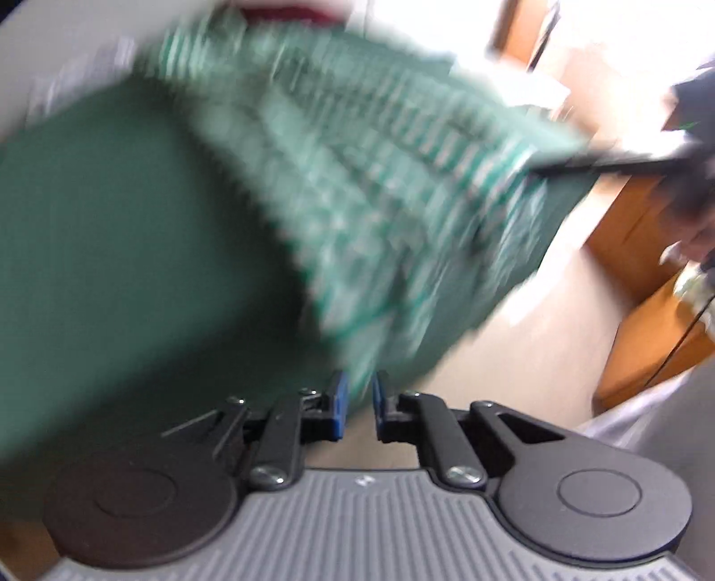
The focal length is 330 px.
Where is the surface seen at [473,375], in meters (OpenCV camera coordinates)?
(0.337, 0.257, 1.026)

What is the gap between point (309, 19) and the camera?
48.5cm

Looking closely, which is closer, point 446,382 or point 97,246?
point 97,246

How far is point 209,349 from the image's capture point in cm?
16.7

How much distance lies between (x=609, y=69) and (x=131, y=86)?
105.78 inches

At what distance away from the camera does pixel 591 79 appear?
1.626 metres

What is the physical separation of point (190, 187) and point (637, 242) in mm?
1698

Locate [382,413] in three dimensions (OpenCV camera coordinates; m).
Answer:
(0.004, 0.036, 0.098)

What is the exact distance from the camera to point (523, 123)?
351 millimetres

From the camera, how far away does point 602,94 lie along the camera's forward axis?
64.32 inches

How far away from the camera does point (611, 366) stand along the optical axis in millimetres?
1037

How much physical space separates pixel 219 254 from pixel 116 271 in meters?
0.073

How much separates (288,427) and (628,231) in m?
1.700

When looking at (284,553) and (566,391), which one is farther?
(566,391)

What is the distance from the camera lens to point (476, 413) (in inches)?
3.24

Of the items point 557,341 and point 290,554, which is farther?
point 557,341

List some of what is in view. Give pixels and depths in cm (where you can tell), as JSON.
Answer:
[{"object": "dark green table", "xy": [111, 223], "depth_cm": 18.5}, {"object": "orange-brown box", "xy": [648, 349]}, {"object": "green-and-white striped garment", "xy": [357, 179], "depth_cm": 22.9}]

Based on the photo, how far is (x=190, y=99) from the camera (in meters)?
0.287
